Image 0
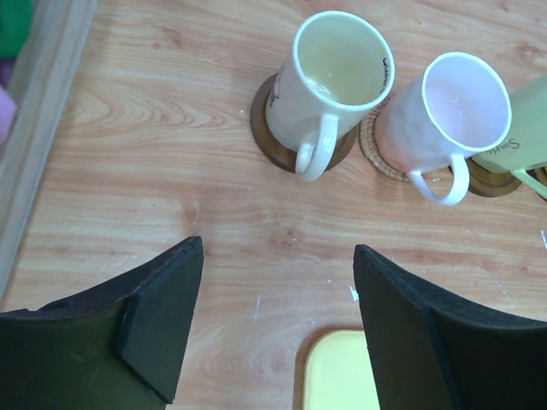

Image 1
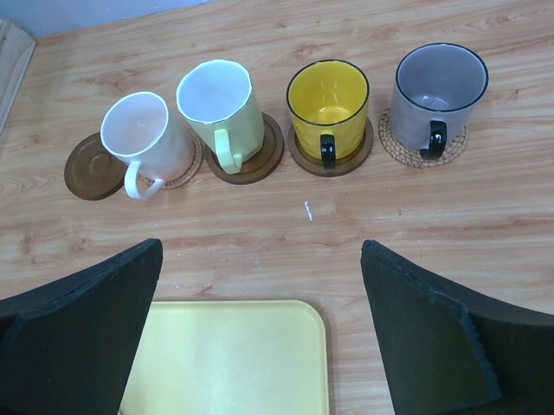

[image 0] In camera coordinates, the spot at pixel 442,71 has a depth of 29.2 cm.
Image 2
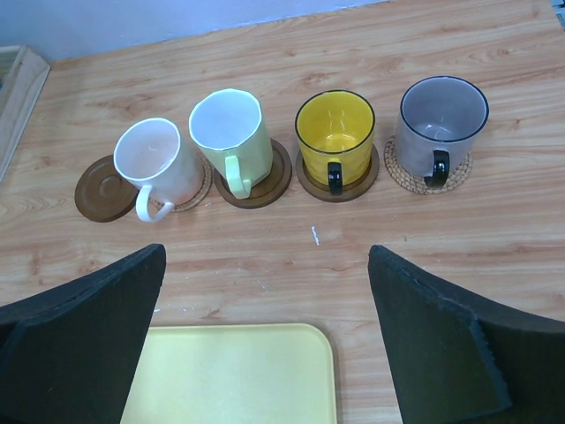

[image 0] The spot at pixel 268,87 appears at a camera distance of 32.7 cm.
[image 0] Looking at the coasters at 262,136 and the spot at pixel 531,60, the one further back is the spot at pixel 531,60.
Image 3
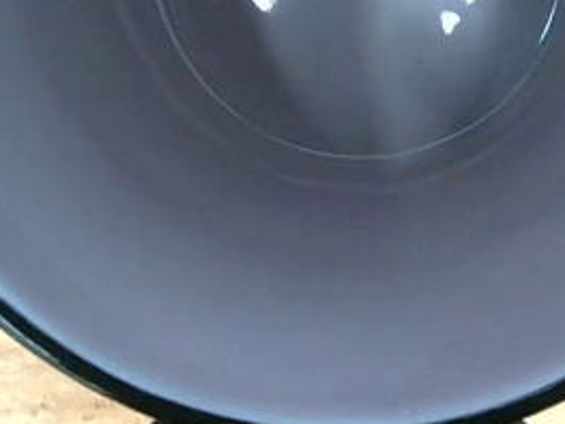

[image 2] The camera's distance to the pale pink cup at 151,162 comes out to 47.0 cm.
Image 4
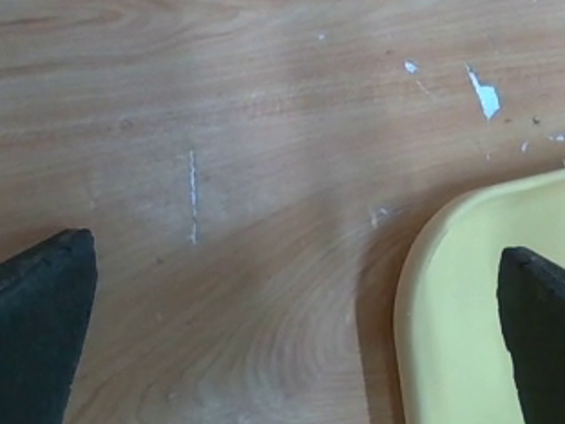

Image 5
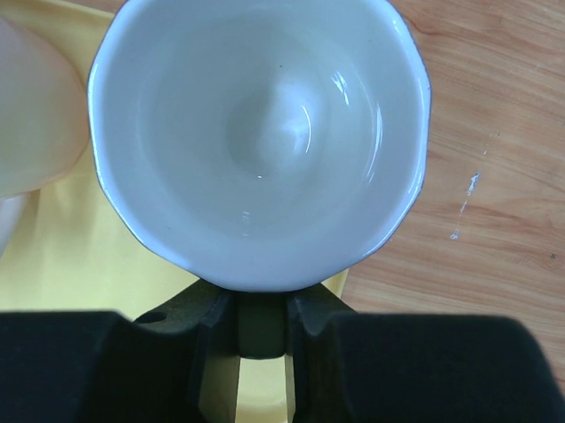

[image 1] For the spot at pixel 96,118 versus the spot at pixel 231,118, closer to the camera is the spot at pixel 231,118.
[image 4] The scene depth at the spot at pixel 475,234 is 19.7 cm.
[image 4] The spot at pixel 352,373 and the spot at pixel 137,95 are 9.0 cm apart.
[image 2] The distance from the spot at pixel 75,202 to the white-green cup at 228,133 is 27.2 cm.
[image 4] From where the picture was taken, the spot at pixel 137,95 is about 15.7 cm away.
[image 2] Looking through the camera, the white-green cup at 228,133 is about 41.7 cm away.
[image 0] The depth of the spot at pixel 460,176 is 26.8 cm.
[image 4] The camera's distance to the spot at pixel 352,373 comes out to 18.7 cm.
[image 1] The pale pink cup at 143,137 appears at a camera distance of 45.2 cm.
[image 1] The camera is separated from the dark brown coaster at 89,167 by 49.5 cm.
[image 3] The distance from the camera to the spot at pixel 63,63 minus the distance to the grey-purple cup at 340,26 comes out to -3.3 cm.
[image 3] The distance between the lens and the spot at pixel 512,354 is 7.7 cm.
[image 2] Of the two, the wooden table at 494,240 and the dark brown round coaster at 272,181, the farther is the dark brown round coaster.
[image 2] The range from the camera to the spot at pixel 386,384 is 35.1 cm.
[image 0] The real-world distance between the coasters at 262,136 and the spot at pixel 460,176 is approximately 17.5 cm.
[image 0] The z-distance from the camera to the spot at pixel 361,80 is 28.4 cm.
